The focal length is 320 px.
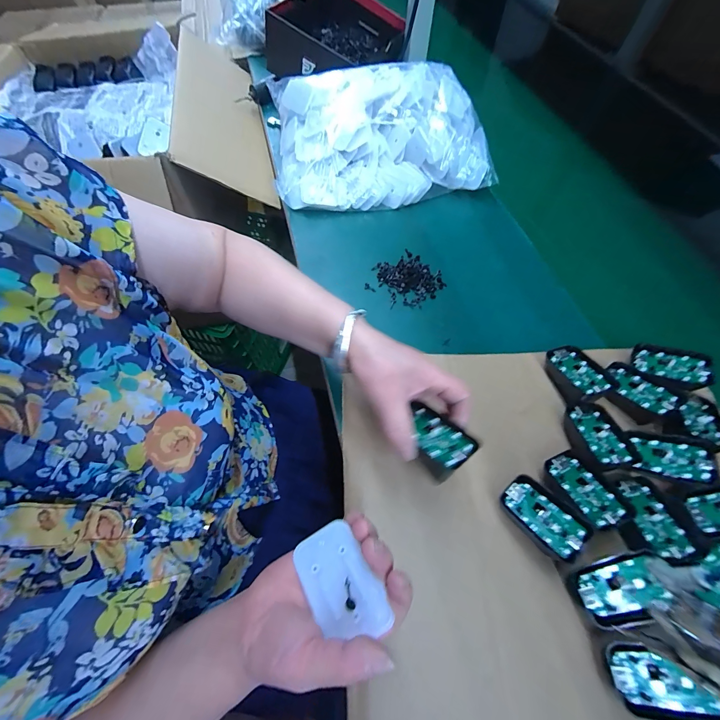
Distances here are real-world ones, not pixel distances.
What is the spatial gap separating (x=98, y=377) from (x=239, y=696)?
21.0 cm

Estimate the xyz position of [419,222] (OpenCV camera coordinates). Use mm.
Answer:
(96, -220, 516)

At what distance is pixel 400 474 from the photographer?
33.1cm

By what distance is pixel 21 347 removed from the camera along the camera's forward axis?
16.5 cm

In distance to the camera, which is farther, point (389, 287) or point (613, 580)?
point (389, 287)

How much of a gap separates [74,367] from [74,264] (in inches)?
2.31

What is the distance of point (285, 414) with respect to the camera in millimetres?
504

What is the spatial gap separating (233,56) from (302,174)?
540 mm

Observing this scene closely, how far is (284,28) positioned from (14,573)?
781mm

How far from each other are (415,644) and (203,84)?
3.719ft

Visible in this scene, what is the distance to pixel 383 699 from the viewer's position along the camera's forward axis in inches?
9.92

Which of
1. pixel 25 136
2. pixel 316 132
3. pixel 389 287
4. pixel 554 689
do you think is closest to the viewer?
pixel 25 136

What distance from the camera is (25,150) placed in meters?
0.173

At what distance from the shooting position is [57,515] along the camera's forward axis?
0.170 metres

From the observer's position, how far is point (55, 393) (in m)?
0.174

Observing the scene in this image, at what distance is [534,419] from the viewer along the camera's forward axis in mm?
356

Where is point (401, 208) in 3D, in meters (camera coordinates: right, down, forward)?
(0.068, -0.249, 0.529)

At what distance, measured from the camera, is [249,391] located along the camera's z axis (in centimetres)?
44.4

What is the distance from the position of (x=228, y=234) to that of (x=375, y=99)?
36.4 centimetres

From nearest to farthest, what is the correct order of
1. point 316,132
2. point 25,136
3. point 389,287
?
1. point 25,136
2. point 389,287
3. point 316,132

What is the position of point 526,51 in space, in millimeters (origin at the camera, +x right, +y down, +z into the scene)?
(524, -974, 1016)

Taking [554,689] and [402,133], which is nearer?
[554,689]
